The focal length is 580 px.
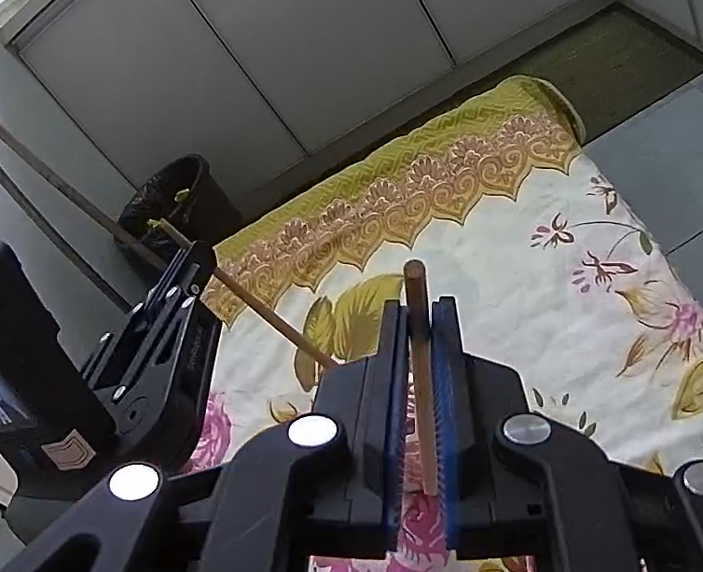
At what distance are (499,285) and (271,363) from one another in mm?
259

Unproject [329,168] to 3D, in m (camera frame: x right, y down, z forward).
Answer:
(-0.054, -0.281, 1.365)

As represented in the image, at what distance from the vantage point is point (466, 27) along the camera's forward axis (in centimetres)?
116.2

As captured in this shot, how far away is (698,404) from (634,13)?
1143mm

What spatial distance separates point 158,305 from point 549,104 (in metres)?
0.57

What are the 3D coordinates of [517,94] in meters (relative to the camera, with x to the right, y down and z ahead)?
(0.204, -0.232, 0.657)

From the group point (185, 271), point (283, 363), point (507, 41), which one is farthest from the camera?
point (507, 41)

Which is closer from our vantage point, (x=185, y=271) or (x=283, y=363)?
(x=185, y=271)

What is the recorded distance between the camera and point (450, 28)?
3.811ft

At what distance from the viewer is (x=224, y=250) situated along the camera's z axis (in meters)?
0.81

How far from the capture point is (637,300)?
1.398 ft

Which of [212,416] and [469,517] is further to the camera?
[212,416]

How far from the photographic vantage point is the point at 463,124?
68.1cm

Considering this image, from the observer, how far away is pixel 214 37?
1103mm

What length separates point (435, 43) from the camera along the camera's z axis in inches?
46.45

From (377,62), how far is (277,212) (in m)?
0.58

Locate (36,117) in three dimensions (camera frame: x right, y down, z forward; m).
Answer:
(-0.685, -0.324, 1.063)

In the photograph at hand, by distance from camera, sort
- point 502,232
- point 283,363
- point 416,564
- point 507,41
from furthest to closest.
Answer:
point 507,41 > point 283,363 > point 502,232 > point 416,564

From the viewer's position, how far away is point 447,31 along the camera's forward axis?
116.4 centimetres

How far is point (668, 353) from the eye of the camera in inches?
15.16

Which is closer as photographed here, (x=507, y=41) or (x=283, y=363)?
(x=283, y=363)

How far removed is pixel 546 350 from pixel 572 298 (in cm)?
5.3

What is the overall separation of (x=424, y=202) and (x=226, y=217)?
0.62 meters
